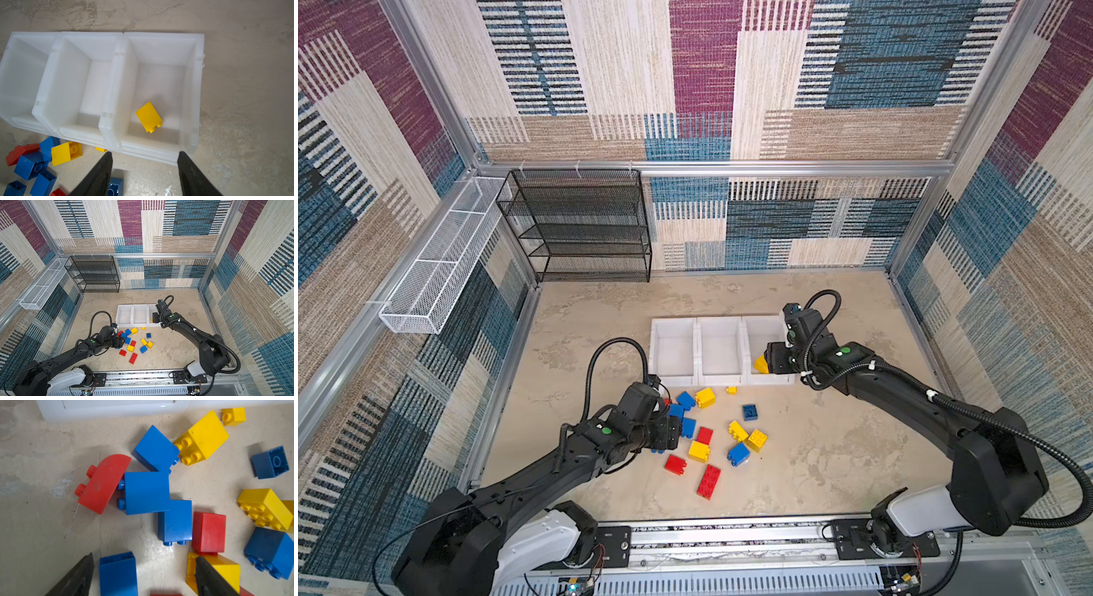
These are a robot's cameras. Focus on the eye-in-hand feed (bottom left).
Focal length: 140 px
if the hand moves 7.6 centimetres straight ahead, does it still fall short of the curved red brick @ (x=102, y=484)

no

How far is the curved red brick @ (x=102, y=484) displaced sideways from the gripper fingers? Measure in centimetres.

3.1 left

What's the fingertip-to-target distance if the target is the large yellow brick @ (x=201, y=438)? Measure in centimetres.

11.7

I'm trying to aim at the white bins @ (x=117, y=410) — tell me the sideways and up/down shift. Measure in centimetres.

2.1 left, then 9.0 up

